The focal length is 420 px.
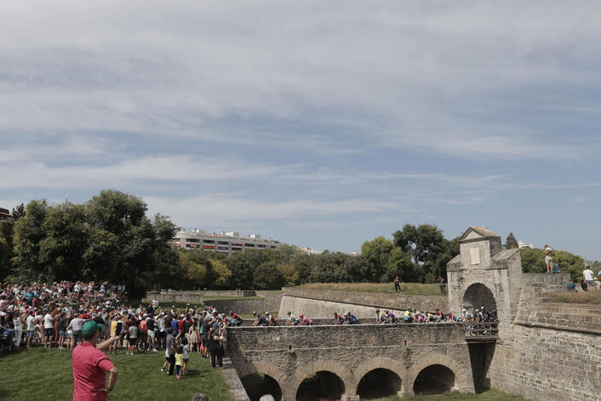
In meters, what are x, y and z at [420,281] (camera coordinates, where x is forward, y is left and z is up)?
(55.27, -15.19, -10.65)

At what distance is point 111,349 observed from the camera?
1341 cm

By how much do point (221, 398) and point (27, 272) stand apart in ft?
92.1

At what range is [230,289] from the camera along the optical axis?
6835 centimetres

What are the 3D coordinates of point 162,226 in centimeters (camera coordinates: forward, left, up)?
(3790, 1310, -257)

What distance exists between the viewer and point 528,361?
20575mm

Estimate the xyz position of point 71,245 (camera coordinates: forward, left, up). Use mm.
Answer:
(30724, 18023, -3586)

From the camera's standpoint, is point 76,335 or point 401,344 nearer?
point 76,335

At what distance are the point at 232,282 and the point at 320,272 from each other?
15.8 meters

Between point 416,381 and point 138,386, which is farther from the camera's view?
point 416,381

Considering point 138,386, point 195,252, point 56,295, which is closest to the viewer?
point 138,386

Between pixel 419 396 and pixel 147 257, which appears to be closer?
pixel 419 396

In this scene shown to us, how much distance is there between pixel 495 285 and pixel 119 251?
90.8ft

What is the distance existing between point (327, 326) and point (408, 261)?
123ft

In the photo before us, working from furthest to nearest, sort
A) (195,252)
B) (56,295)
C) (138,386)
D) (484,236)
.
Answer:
1. (195,252)
2. (484,236)
3. (56,295)
4. (138,386)

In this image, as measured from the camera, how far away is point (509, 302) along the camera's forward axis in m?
21.7

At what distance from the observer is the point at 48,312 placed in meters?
14.2

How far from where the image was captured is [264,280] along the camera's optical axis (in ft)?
232

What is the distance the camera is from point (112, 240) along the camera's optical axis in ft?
106

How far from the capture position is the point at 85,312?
46.1ft

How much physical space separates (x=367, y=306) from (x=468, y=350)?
9546mm

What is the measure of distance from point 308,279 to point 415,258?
19624 millimetres

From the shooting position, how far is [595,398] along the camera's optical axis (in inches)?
679
